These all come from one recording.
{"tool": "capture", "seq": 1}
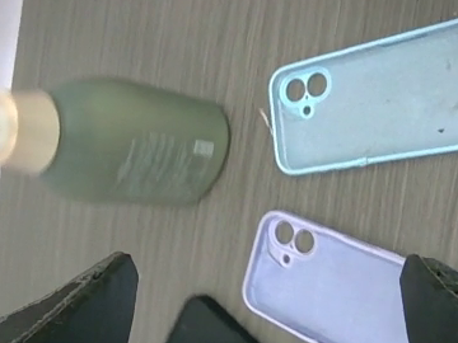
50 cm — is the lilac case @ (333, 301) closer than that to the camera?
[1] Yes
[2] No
1
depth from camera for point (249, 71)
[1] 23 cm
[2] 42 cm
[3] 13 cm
2
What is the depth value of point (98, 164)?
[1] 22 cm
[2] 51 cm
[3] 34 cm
3
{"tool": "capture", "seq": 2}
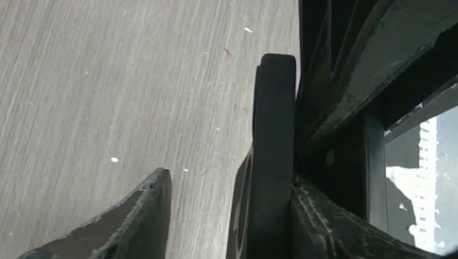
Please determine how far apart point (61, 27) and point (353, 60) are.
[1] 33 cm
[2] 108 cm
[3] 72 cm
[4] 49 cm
1
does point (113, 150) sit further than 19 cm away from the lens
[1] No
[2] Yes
2
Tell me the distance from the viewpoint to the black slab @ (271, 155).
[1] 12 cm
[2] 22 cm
1
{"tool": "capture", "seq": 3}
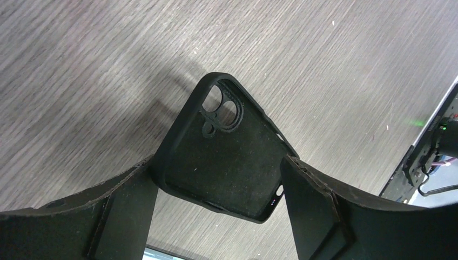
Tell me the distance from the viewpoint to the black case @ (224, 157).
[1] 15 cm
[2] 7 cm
1
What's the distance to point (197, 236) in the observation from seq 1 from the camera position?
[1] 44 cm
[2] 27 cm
1
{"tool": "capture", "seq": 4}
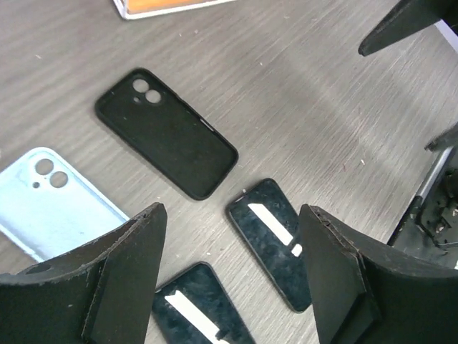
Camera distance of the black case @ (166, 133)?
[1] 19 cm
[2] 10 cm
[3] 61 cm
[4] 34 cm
4
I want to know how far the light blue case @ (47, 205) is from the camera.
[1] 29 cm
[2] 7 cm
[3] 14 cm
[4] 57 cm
1
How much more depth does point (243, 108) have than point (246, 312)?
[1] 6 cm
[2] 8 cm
1
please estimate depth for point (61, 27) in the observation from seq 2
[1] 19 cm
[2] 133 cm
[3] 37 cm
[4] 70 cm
3
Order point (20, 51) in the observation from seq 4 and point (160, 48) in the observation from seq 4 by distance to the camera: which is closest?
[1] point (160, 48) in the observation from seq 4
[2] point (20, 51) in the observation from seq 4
2
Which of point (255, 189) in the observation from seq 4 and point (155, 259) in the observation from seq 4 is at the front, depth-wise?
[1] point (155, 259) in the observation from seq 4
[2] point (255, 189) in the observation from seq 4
1
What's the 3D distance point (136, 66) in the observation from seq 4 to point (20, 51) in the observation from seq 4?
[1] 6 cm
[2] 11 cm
2
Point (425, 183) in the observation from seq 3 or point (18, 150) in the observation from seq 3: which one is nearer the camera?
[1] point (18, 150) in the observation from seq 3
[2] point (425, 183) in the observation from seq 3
1
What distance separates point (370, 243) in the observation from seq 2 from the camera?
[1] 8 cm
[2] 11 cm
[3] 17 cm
1
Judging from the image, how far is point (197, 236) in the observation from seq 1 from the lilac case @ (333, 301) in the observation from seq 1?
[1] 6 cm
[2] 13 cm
2
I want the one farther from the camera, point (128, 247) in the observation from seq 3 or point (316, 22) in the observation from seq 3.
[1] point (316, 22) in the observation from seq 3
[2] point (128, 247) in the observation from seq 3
1
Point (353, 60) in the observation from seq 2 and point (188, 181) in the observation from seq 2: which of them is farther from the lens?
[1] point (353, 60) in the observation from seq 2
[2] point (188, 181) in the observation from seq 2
2
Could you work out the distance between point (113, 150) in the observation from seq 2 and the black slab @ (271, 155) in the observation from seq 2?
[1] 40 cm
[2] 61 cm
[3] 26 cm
3
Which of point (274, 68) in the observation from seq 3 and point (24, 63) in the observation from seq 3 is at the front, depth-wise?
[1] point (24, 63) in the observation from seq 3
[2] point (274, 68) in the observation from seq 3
1
